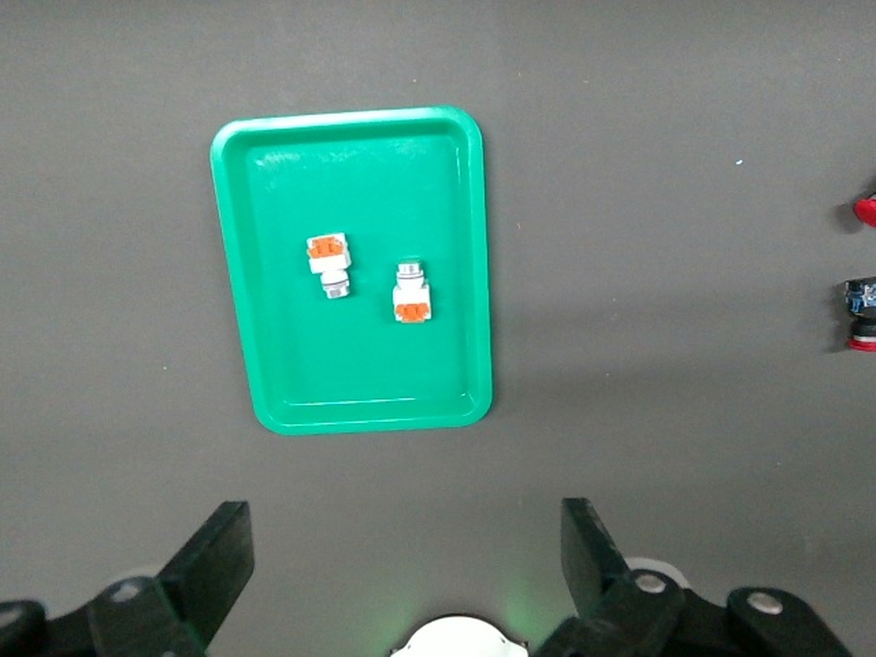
> From the fingertips, how would one move along the gripper's axes to arrive at the green tray at x=390, y=178 (inches)? Count left and down and forward as positive.
(+2, -7, +16)
